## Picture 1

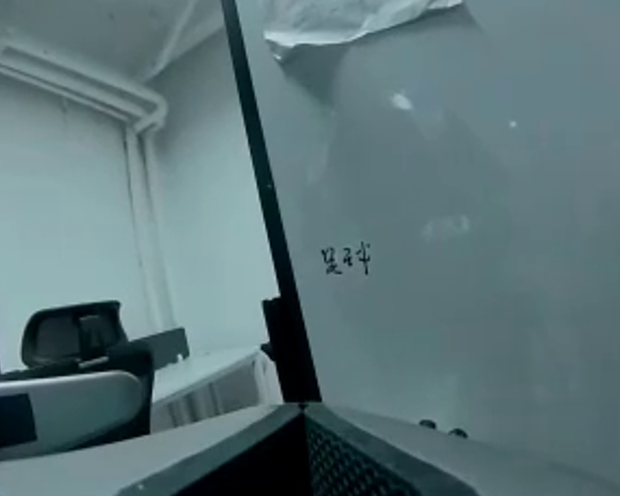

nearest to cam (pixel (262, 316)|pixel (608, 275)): pixel (608, 275)
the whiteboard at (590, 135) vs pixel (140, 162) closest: whiteboard at (590, 135)
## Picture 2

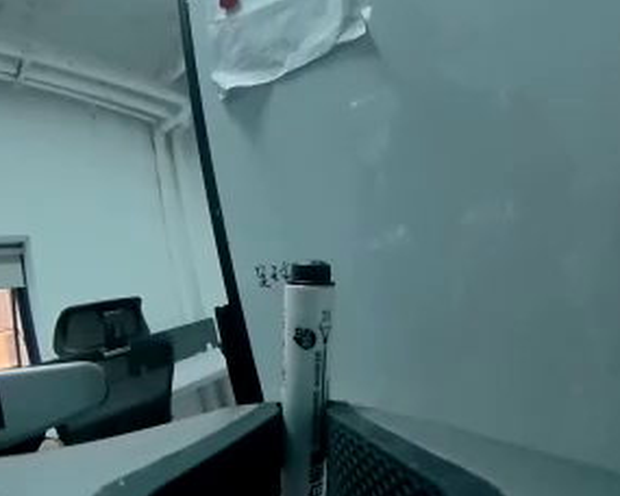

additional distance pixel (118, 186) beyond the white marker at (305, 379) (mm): 2260
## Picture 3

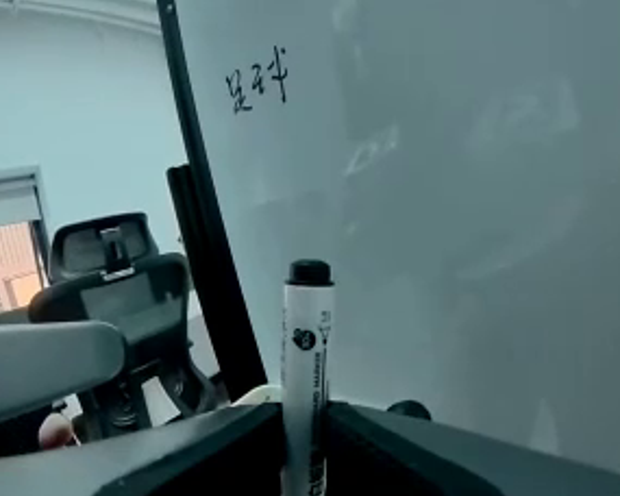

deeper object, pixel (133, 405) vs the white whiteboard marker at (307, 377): pixel (133, 405)
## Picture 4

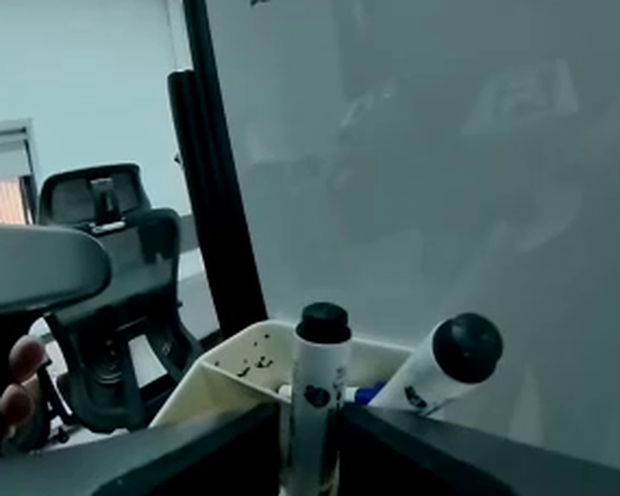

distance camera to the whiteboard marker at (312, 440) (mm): 95
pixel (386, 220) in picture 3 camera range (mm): 138
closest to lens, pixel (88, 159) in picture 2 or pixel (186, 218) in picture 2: pixel (88, 159) in picture 2
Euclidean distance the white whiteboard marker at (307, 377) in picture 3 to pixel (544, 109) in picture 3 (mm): 118
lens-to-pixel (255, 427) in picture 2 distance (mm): 91
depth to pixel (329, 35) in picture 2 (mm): 295
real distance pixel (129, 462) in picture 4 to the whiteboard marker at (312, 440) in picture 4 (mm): 55
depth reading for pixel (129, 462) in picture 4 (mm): 60
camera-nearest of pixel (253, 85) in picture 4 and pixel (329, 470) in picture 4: pixel (329, 470) in picture 4
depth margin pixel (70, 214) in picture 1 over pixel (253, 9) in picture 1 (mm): 1652
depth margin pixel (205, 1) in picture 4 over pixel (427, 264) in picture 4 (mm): 29
